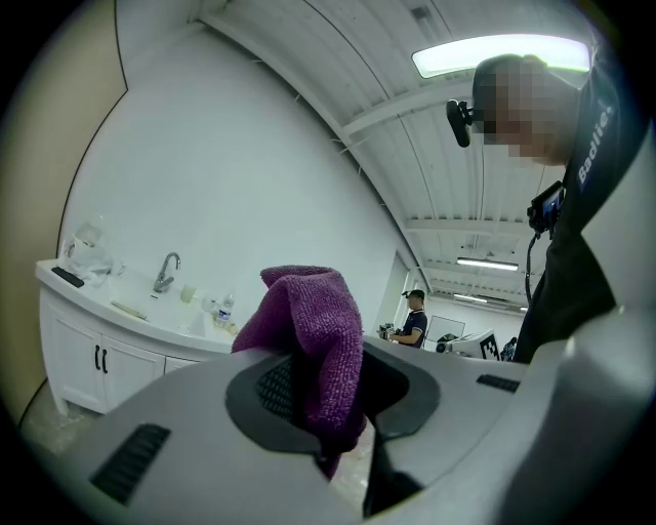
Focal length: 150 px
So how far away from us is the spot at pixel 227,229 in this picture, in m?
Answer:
Roughly 0.95 m.
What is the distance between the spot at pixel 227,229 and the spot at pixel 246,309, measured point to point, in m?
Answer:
Roughly 0.61 m.
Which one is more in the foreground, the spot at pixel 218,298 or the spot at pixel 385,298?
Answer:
The spot at pixel 218,298.
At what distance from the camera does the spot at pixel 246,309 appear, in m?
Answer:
Roughly 1.09 m.
